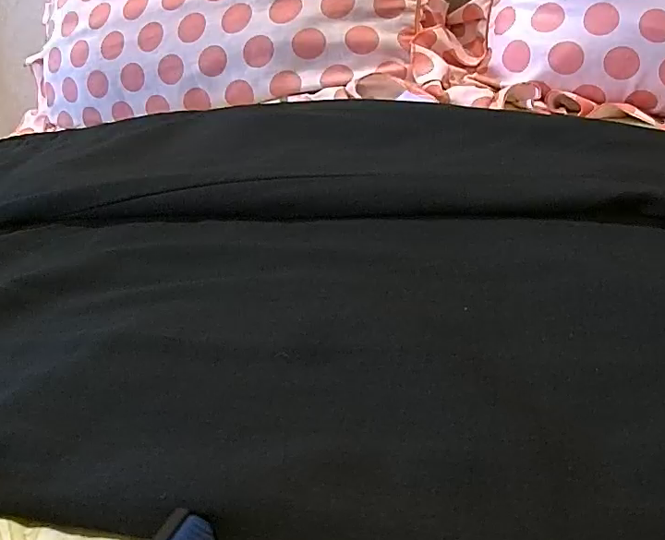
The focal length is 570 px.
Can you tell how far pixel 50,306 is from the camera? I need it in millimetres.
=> 212 millimetres or so.
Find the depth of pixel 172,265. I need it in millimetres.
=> 225 millimetres.
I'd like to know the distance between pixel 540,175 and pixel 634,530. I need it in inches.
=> I get 6.9 inches.
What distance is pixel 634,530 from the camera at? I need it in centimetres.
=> Somewhere near 9.5 centimetres.
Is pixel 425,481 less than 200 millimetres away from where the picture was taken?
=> Yep
